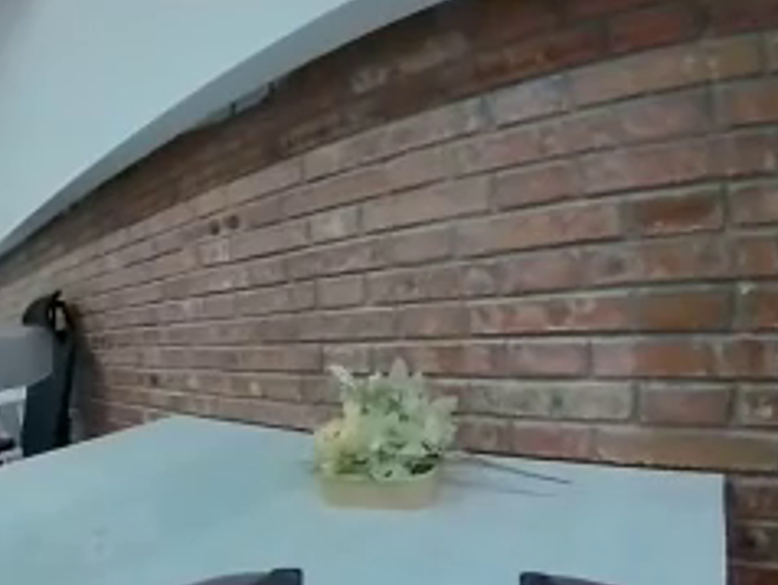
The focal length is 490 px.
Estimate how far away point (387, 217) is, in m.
0.77
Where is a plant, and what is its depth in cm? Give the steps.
Pixel: (387, 426)
Edge pixels: (384, 370), (384, 482)
Size in the image = 482 - 370 = 112 px
True size: about 14.3 cm
Distance from the camera = focal length * true size / size in the image = 490 * 14.3 / 112 = 62.6 cm
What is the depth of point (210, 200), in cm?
102.6
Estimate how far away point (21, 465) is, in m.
0.83
